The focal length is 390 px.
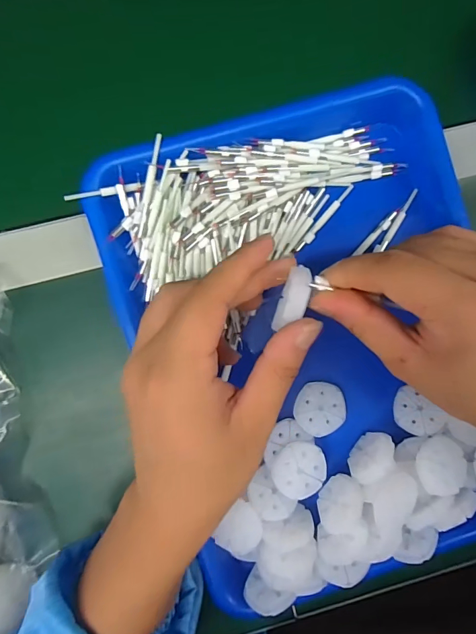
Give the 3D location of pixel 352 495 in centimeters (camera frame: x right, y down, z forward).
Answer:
(8.0, 12.1, 25.5)

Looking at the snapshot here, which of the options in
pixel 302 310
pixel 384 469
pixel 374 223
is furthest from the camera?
pixel 374 223

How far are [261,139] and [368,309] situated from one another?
15.7cm

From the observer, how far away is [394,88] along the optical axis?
257 millimetres

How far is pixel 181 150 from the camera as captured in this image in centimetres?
27.3

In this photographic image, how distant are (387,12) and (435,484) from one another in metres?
0.54

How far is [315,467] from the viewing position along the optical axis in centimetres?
27.2

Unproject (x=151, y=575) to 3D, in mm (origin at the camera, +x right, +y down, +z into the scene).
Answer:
(-42, 134, 210)

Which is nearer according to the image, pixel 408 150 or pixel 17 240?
pixel 408 150

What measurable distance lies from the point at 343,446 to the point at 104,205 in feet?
0.79

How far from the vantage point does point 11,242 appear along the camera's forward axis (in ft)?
1.06

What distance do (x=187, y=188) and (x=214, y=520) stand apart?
0.692ft

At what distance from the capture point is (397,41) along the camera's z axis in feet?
1.56

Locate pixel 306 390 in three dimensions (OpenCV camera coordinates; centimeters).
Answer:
(5.3, 5.4, 28.1)

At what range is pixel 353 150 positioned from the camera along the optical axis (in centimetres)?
28.1

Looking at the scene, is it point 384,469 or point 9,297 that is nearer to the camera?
point 384,469

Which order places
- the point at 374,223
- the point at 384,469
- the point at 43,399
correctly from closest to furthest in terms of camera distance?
the point at 384,469 → the point at 374,223 → the point at 43,399

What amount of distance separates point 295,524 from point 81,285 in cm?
24.4

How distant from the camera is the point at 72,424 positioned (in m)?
0.33

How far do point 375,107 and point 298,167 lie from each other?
0.07 meters

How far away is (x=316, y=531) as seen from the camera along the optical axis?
0.27 metres

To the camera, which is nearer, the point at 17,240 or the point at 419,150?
the point at 419,150

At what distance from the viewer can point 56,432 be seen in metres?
0.32
